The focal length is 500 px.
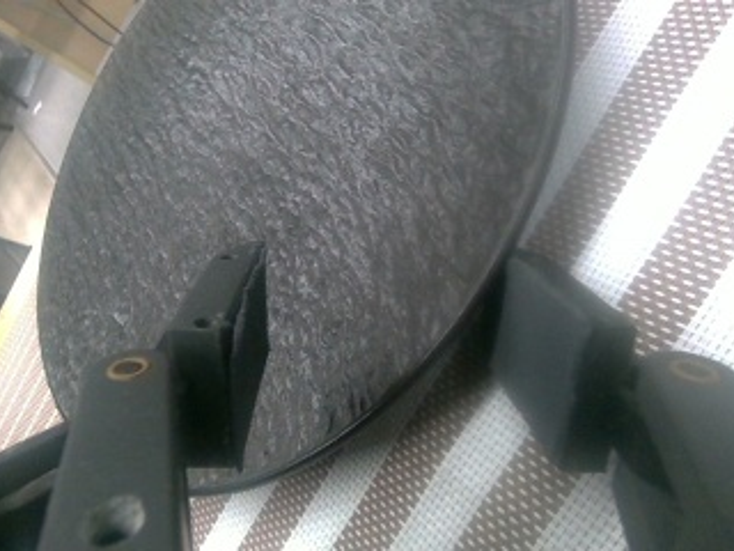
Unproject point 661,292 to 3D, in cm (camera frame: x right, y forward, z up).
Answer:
(5.4, 9.5, -0.3)

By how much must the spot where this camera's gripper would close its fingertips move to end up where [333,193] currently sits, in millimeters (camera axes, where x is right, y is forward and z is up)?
(-9, 10, 27)

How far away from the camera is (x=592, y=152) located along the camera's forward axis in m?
0.109

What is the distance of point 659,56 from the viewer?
107 millimetres

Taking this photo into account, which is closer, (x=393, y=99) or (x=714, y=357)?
(x=714, y=357)

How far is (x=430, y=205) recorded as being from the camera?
99 millimetres

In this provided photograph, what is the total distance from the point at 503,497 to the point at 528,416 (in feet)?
0.090

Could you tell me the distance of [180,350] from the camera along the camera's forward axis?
7.0 centimetres

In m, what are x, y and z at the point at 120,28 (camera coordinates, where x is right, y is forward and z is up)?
(-0.585, 1.125, 0.587)

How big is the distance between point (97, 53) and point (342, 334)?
4.395 feet

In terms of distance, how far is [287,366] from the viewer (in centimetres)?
11.1

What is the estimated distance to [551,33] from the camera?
0.315ft

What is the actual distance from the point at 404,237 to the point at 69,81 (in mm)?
2684

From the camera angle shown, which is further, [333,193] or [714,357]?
[333,193]

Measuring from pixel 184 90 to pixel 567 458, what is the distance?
7.14 inches

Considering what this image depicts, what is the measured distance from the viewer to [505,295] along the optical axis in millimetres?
86

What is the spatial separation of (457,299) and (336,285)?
0.032 meters

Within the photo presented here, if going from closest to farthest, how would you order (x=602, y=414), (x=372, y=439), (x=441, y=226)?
(x=602, y=414), (x=441, y=226), (x=372, y=439)

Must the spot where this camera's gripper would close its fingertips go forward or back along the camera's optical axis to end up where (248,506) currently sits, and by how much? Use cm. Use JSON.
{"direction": "forward", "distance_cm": 1.8}

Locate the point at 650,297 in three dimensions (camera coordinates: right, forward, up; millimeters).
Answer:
(52, 96, -4)

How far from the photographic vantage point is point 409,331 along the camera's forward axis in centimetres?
9.3

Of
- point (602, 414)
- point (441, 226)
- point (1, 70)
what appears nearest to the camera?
point (602, 414)

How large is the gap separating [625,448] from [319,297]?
6.5cm

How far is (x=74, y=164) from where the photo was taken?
0.204m

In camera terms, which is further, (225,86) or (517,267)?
(225,86)

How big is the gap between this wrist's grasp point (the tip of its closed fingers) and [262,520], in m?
0.065

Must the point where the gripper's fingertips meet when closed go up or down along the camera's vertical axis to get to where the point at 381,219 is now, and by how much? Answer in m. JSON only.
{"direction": "up", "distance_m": 0.018}
